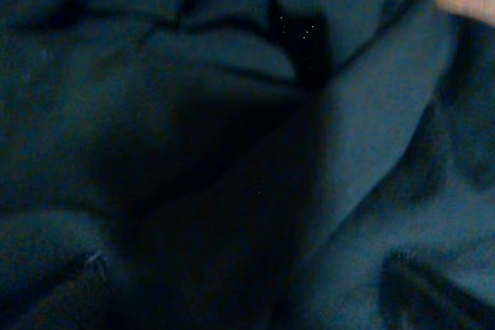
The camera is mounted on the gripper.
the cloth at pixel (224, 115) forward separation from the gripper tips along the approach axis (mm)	31
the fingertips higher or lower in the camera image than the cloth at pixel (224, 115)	lower
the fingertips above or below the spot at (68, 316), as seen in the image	above
